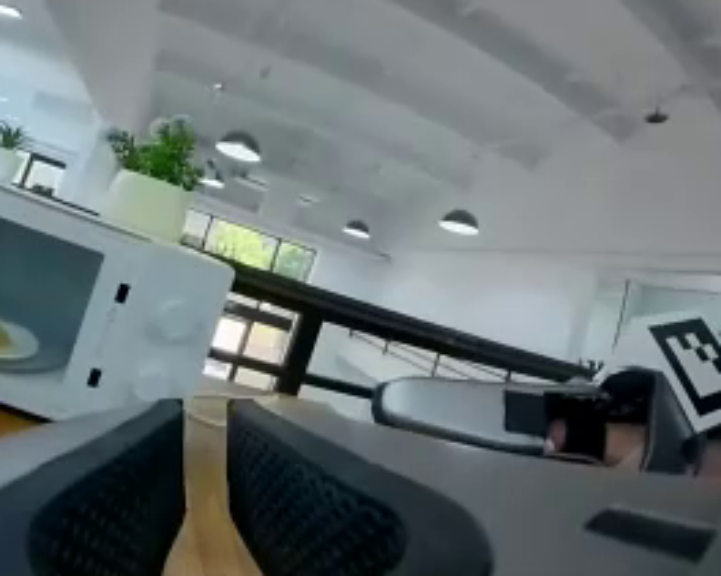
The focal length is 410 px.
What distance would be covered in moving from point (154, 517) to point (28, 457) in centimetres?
3.7

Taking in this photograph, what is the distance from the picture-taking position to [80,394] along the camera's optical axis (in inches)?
15.33

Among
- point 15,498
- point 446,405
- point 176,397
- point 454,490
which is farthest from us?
point 176,397

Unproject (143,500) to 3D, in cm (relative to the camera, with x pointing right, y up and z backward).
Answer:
(-4.5, -5.1, -8.3)

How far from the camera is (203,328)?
41.6 centimetres

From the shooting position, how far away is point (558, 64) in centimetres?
380.0

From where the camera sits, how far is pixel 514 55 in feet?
12.45

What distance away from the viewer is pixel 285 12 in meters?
3.43

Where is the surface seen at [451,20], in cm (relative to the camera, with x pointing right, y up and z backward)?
(97.9, 232.2, -341.7)

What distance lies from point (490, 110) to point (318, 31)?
218.4 centimetres

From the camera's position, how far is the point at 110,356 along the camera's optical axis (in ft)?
1.26

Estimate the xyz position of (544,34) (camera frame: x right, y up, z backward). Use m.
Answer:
(1.812, 2.134, -3.425)

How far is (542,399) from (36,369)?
0.50 metres

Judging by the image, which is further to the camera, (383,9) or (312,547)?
(383,9)

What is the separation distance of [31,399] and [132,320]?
6.36 inches

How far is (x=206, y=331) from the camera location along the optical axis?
0.42m

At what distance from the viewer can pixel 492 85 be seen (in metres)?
4.25

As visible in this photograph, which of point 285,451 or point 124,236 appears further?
point 124,236

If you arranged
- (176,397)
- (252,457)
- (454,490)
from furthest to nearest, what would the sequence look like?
(176,397) > (252,457) > (454,490)

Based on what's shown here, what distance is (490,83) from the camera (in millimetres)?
4228

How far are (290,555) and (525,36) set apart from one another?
4.41m

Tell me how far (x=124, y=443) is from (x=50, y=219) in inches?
15.48
